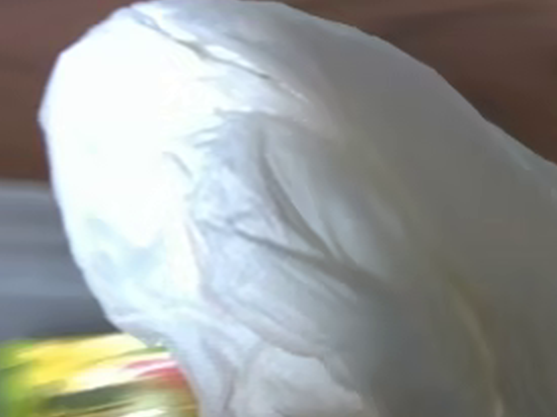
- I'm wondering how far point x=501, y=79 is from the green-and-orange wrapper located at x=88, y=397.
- 25.8 cm
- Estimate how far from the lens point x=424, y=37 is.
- 36.8 cm
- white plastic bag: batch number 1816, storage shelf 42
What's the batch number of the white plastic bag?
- The white plastic bag's batch number is 1816.
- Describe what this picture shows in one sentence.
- A crumpled white plastic bag fills most of the blurry view, with a shiny yellow, green and red item at the lower left and a brown surface behind.
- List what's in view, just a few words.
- white plastic bag, colorful shiny item, brown surface, grey surface
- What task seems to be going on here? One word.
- Bagging
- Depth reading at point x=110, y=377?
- 30.8 cm
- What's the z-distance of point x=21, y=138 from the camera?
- 38.5 cm
